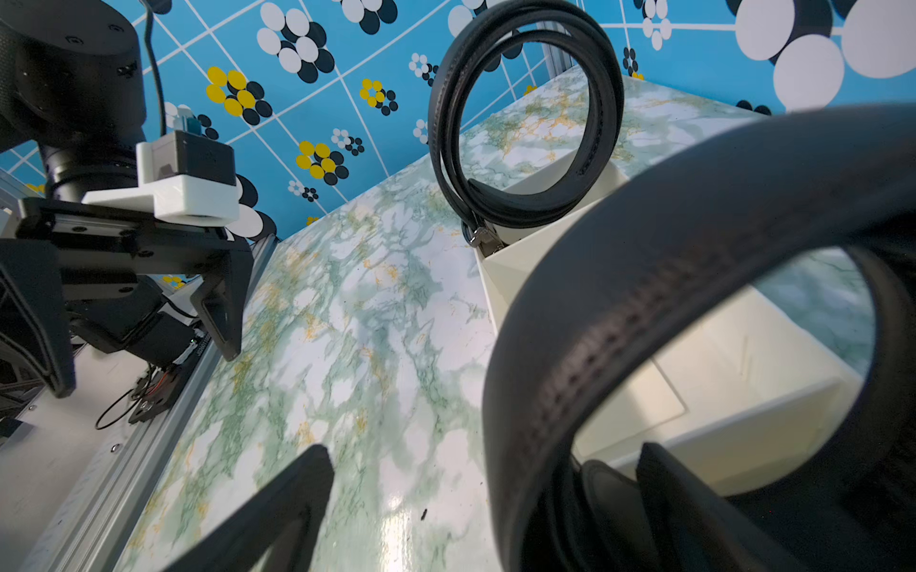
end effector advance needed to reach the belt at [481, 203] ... 0.156m.
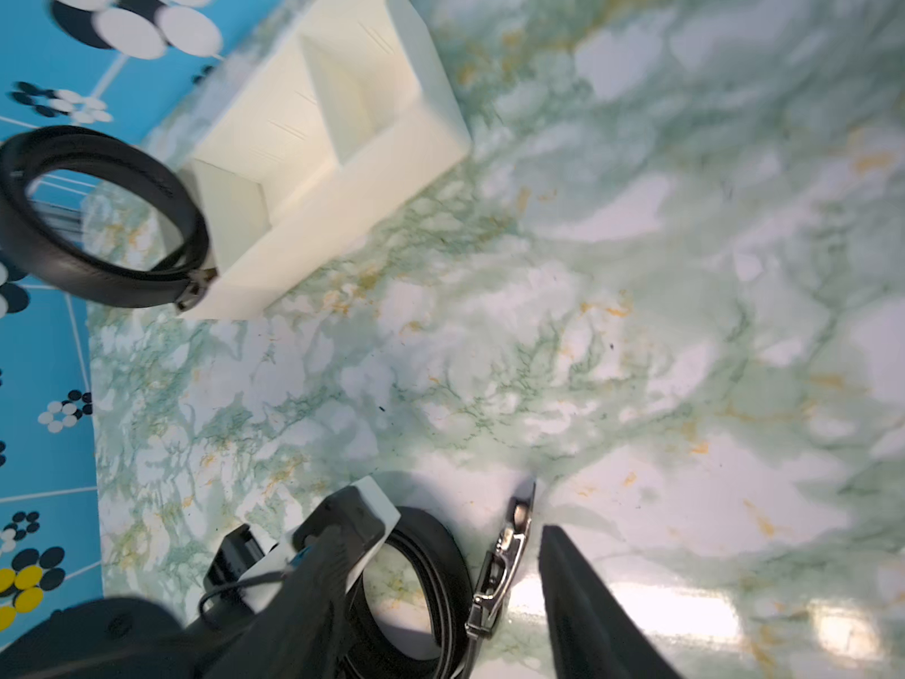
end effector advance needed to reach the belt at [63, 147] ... 0.241m.
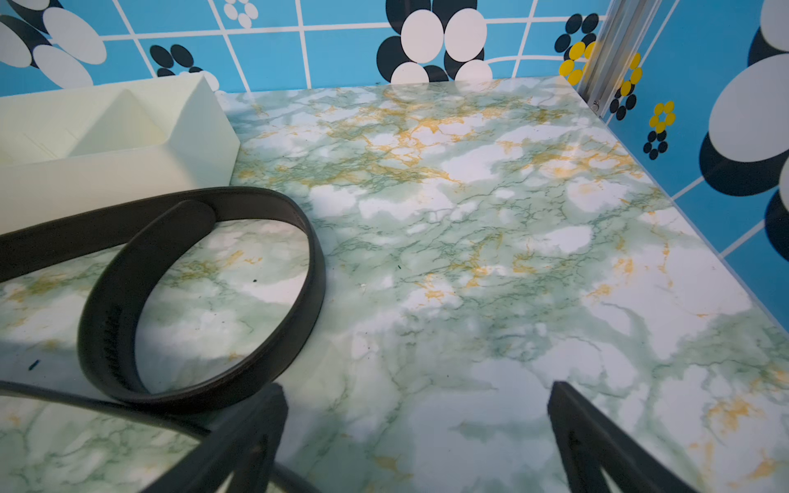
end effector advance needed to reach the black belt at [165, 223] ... 0.126m.
